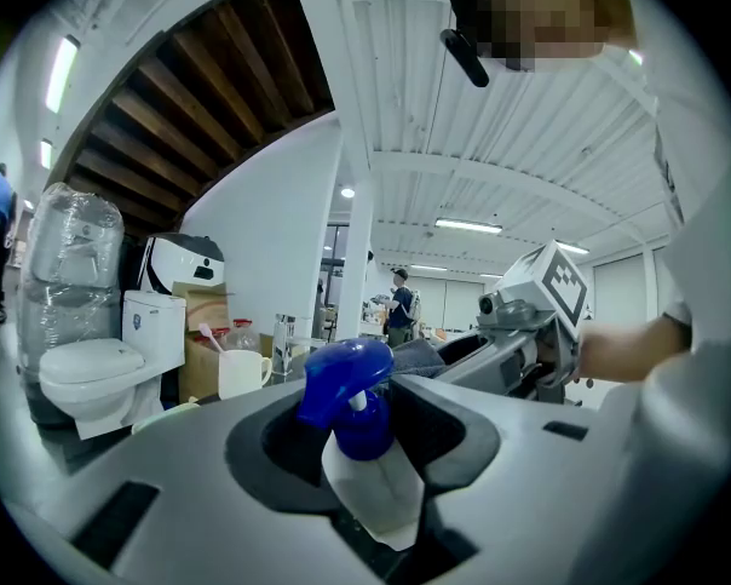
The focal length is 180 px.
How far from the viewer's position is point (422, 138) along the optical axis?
1584 millimetres

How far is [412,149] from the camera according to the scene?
1767 millimetres

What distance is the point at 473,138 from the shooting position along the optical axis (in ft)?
4.715

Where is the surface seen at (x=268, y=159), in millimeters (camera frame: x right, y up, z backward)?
(-912, 1260, -1361)

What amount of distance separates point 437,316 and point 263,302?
4.411 metres

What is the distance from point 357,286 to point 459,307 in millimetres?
3713

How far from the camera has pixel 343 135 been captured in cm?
138.2

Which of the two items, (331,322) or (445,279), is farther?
(445,279)

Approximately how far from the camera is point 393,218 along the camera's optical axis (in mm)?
3538

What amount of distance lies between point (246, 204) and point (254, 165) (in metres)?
0.453

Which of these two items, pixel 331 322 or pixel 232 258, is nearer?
pixel 232 258

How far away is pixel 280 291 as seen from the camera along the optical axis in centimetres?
122.7

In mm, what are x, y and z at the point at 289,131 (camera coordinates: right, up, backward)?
(-659, 1427, -1220)

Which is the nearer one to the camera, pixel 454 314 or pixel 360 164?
pixel 360 164

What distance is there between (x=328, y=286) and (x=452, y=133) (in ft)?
15.883

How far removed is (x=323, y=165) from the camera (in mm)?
1315

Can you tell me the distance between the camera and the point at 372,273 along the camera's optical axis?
4816 mm

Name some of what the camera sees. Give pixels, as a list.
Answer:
- soap dispenser (362,452)
